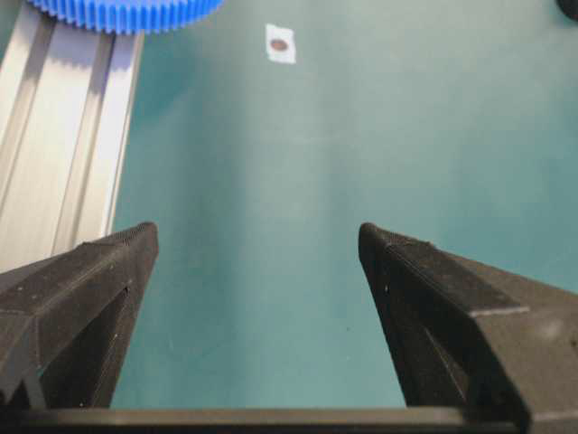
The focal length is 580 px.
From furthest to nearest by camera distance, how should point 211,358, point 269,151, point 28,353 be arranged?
point 269,151 > point 211,358 > point 28,353

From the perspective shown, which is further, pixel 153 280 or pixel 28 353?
pixel 153 280

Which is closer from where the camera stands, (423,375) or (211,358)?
(423,375)

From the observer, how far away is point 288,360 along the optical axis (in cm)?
21.8

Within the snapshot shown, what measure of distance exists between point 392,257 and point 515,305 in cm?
4.2

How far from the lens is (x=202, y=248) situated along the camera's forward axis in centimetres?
23.6

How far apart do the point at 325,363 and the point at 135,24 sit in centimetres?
16.0

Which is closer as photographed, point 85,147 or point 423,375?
point 423,375

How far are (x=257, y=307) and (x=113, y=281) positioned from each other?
0.107 metres

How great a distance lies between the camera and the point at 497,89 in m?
0.356

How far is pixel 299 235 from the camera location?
25.2 centimetres

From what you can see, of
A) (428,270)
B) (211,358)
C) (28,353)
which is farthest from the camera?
(211,358)

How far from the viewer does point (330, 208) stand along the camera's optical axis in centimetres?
26.6

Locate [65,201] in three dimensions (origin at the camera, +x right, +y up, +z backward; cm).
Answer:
(-8.2, 0.5, -22.2)

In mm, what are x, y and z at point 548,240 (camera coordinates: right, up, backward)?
(136, -14, -288)

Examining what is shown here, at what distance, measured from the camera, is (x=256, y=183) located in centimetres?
26.4

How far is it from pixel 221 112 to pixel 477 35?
0.684ft

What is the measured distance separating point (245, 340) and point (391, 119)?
0.157 m

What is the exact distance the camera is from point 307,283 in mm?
239

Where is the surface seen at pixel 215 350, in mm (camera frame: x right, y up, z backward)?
(-23, -51, -213)

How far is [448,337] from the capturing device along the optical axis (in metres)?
0.109

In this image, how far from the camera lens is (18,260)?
0.663 feet

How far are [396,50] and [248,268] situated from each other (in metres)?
0.193
